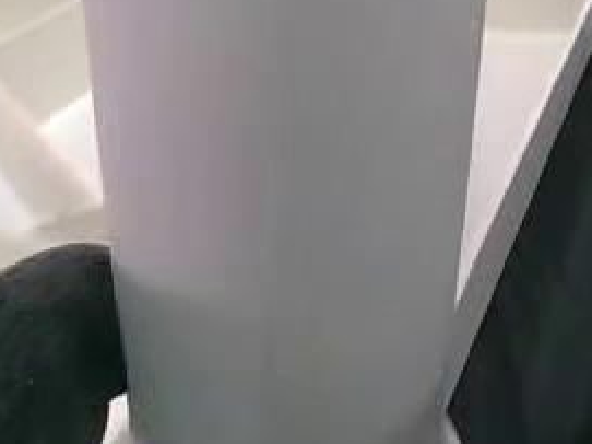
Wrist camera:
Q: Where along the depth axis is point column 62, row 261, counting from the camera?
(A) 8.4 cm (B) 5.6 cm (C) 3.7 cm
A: (A) 8.4 cm
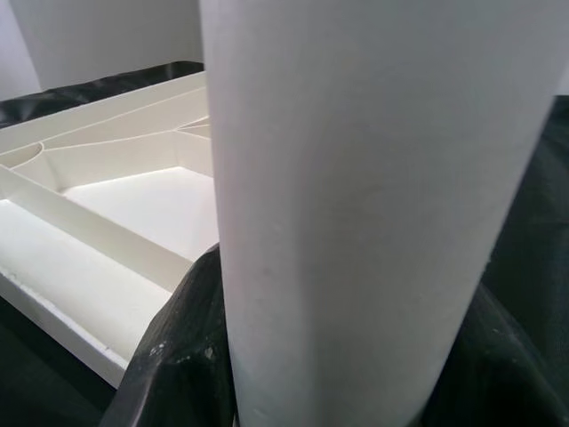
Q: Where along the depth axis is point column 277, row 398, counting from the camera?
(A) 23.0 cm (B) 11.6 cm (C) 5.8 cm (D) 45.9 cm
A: (C) 5.8 cm
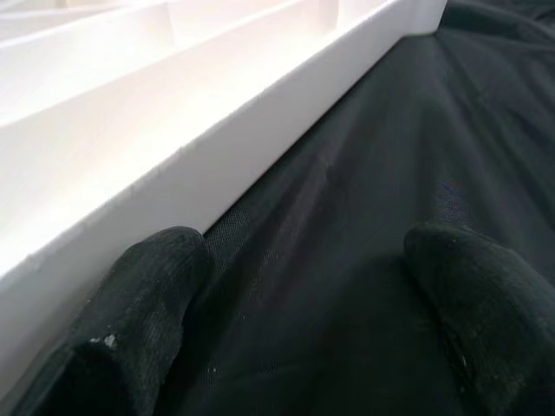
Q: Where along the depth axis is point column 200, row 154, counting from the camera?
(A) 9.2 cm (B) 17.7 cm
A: (A) 9.2 cm
